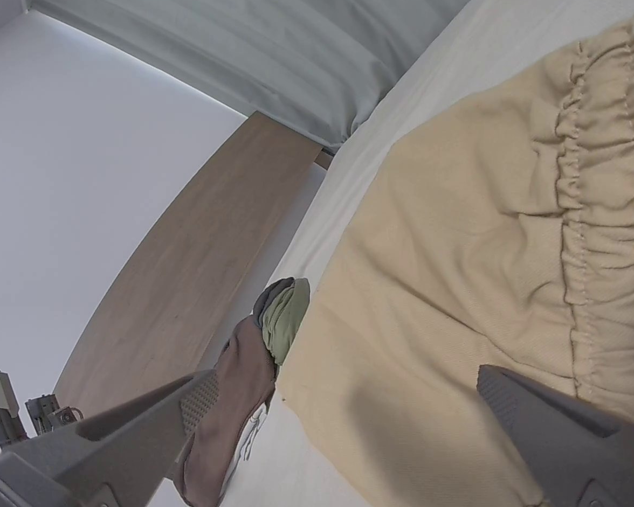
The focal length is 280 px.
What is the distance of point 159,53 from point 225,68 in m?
0.390

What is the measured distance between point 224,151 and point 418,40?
2.938ft

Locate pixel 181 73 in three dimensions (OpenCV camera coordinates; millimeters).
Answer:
(-702, -887, 1184)

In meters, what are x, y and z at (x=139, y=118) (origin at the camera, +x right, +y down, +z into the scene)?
(-0.853, -0.617, 1.121)

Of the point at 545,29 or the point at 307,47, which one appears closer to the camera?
the point at 545,29

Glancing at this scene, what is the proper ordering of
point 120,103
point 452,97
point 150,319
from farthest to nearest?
point 120,103, point 150,319, point 452,97

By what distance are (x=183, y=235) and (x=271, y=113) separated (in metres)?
0.719

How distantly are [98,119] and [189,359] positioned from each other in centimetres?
114.2

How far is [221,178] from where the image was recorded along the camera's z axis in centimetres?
111.2

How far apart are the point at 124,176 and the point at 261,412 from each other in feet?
3.645

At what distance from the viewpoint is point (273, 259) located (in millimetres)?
1087

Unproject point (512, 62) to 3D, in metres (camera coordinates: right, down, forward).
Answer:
(0.189, -0.187, 0.197)

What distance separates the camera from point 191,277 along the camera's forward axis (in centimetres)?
94.5

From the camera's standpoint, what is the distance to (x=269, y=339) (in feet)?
1.426

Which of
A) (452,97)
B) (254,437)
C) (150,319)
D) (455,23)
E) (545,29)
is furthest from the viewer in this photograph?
(150,319)

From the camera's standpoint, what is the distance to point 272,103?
48.35 inches

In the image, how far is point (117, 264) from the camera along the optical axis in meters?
0.911

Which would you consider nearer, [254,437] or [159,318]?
[254,437]

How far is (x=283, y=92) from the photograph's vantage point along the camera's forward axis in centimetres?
116.4

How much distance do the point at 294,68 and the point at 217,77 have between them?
0.406 metres

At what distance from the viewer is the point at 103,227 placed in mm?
933

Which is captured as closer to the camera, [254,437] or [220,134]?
[254,437]

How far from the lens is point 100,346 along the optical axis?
771 millimetres
